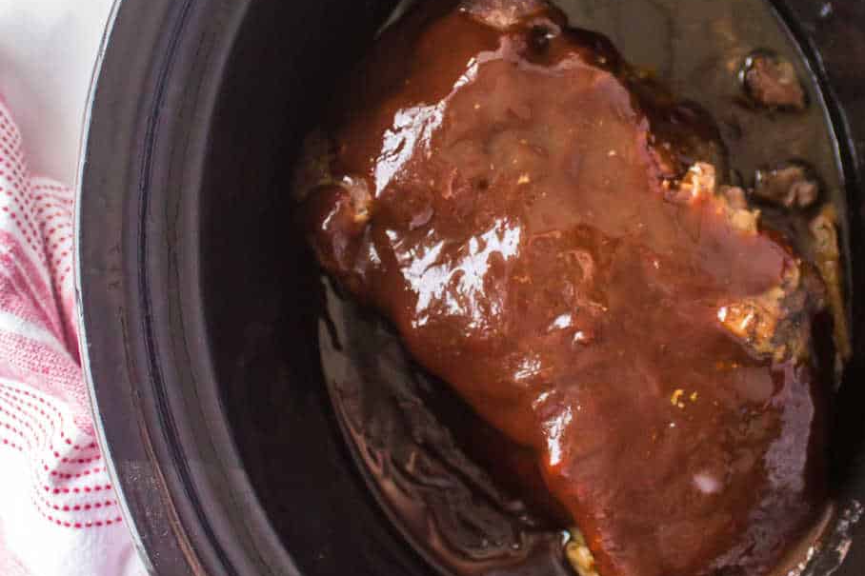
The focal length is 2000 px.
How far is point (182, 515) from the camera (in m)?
0.503
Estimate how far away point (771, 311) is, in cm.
55.0
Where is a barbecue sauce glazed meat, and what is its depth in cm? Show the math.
Location: (583, 294)
Edges: (403, 17), (768, 572)
Size in pixels = sqrt((768 - 403)^2 + (572 - 17)^2) = 664 px
Actual size ≈ 18.3 cm
Depth = focal length * actual size / size in pixels = 2000 * 18.3 / 664 = 55.1 cm
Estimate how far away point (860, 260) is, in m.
0.597
